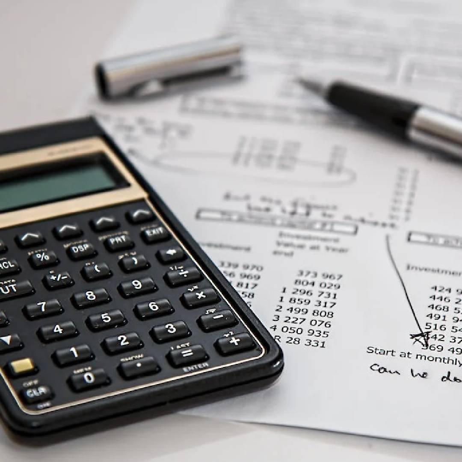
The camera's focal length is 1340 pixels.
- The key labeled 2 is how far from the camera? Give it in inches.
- 15.4in
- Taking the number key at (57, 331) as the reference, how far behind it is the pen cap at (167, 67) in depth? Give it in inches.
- 6.2in
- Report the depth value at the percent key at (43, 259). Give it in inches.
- 16.4in
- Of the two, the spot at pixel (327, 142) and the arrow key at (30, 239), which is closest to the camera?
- the arrow key at (30, 239)
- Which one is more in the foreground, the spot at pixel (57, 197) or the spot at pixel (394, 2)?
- the spot at pixel (57, 197)
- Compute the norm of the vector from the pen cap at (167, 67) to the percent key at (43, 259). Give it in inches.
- 6.2in
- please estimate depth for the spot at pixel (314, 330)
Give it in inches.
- 16.5in
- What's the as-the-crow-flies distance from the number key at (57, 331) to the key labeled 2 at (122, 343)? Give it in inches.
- 0.8in
